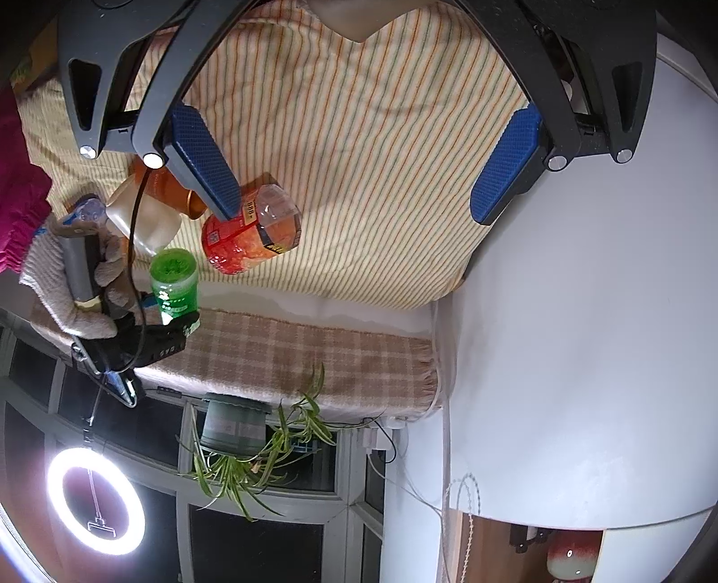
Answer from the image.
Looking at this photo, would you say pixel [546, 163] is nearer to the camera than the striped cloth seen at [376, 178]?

Yes

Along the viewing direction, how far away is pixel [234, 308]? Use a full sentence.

Along the camera's viewing axis, pixel [234, 308] is 45.9 centimeters out.

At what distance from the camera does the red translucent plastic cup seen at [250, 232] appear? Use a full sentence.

The camera's distance to the red translucent plastic cup seen at [250, 232] comes out to 25.8 centimeters.

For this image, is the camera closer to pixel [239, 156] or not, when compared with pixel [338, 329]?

Yes

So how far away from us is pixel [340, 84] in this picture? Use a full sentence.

Relative to the camera, pixel [340, 84] sits at a depth of 18.7 centimeters.

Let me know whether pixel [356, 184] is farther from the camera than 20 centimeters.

Yes

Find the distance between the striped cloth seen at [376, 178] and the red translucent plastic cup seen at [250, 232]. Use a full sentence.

The segment joining the striped cloth seen at [376, 178] and the red translucent plastic cup seen at [250, 232] has a length of 14.6 centimeters.

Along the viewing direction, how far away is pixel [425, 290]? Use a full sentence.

The z-distance from the camera to pixel [425, 290] is 48.9 centimeters.

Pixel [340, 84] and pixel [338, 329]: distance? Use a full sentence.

Pixel [340, 84] and pixel [338, 329] sit about 39.2 centimeters from each other.

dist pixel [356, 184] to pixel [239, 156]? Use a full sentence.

Measured in 3D, the distance from pixel [356, 184] to pixel [239, 156] is 13.5 centimeters.

